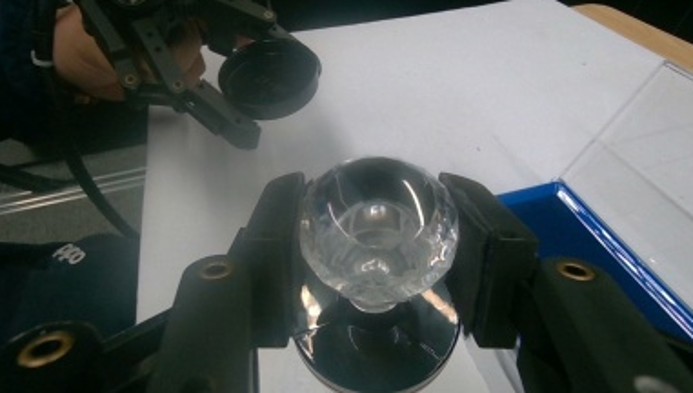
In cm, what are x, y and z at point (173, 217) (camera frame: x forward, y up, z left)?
(25.5, -1.4, 11.3)

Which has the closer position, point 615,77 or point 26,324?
point 26,324

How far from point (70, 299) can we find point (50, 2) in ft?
0.586

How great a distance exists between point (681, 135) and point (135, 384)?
398mm

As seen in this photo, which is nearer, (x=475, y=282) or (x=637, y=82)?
(x=475, y=282)

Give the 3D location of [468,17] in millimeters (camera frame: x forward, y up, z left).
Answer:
(474, 215, -146)

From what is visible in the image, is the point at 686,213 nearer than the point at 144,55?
No

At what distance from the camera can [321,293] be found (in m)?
0.095

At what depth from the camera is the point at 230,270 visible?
7.1 cm

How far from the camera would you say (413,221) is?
0.081 meters

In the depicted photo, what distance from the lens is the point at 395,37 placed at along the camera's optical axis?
437mm

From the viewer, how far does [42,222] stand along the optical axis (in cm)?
111.5

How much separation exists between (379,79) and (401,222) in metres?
0.317

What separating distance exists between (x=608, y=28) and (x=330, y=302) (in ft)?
1.834

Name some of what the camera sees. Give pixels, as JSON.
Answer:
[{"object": "clear glass dome", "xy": [377, 217]}]

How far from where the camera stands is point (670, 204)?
26.2 cm

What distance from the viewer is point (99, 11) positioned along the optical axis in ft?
0.653

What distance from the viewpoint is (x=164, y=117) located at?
332 millimetres
